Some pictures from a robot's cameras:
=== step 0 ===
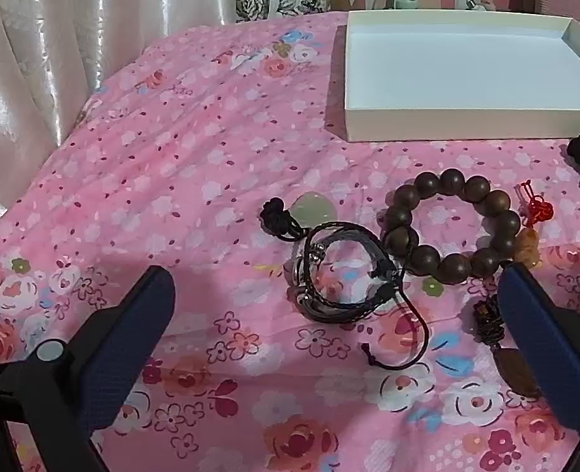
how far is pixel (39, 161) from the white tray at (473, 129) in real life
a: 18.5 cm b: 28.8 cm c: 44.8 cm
c
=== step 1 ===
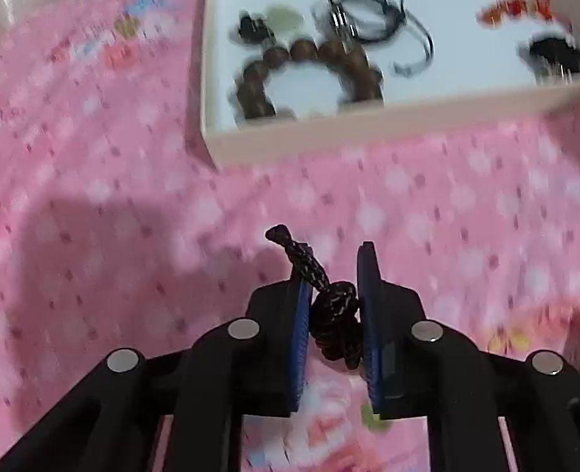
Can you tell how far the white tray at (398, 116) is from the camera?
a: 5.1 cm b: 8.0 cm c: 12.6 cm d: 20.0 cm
d
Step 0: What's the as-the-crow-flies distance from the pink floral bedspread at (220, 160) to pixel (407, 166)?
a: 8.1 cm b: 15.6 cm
b
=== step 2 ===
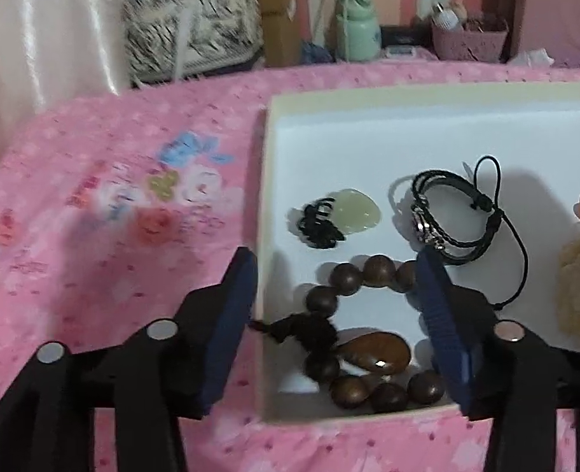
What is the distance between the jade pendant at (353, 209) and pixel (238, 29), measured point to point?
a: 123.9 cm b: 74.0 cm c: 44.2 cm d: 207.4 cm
c
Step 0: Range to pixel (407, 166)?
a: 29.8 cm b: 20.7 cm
a
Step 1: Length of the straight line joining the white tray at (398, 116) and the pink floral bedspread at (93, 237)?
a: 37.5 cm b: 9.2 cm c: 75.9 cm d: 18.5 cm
d
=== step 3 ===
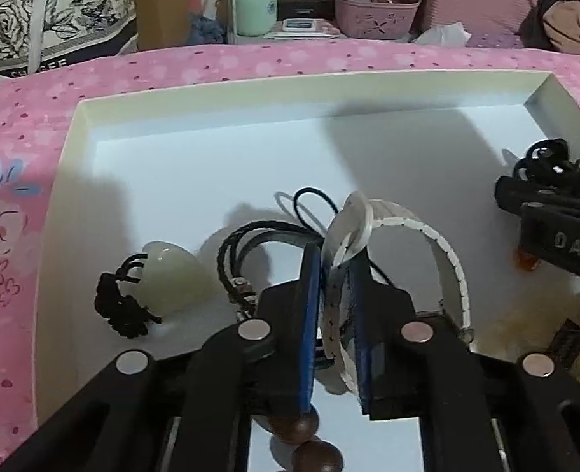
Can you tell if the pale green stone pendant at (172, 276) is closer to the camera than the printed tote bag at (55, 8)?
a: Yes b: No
a
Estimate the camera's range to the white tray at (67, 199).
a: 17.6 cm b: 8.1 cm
a
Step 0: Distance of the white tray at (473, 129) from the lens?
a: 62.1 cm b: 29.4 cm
b
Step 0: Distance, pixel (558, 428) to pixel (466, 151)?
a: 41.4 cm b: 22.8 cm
b
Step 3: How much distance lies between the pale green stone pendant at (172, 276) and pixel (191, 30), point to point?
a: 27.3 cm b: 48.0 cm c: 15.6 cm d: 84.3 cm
d
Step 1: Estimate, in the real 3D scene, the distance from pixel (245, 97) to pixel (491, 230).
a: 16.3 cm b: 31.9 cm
a
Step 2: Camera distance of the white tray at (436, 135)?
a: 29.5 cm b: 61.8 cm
a
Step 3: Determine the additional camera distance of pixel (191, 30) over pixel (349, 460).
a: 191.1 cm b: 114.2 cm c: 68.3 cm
c
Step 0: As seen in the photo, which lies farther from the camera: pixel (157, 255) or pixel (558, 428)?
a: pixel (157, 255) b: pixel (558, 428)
a
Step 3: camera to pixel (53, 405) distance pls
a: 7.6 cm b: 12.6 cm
b
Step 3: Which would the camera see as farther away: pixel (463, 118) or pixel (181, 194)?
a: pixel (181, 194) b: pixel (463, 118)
b
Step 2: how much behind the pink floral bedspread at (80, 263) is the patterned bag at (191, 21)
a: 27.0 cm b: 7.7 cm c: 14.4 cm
a
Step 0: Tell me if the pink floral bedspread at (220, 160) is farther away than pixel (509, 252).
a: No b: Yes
b
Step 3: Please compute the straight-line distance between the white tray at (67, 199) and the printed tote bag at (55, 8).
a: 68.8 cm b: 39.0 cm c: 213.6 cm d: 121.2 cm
b
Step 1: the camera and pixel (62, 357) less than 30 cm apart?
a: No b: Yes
b
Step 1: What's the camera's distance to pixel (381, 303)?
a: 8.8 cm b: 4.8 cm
a
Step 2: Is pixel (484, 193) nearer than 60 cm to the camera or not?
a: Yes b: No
a
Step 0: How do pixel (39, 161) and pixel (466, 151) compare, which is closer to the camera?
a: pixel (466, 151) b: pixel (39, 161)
a
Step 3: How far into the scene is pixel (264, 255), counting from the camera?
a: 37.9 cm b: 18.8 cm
b
